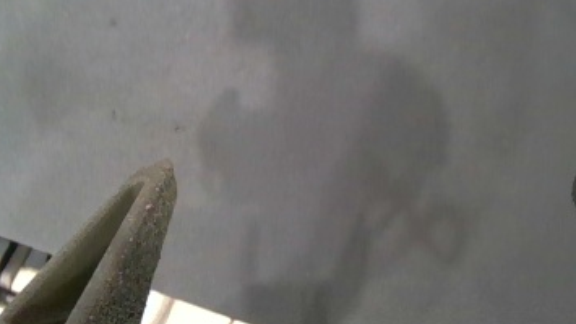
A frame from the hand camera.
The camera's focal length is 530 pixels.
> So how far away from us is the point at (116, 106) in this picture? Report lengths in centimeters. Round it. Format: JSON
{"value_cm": 28}
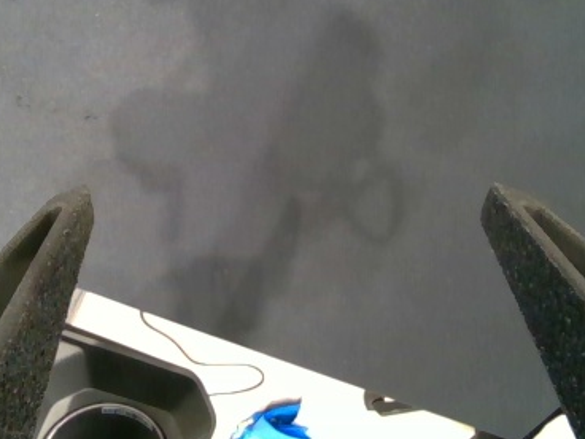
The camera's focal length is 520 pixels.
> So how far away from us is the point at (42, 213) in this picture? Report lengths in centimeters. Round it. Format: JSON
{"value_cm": 10}
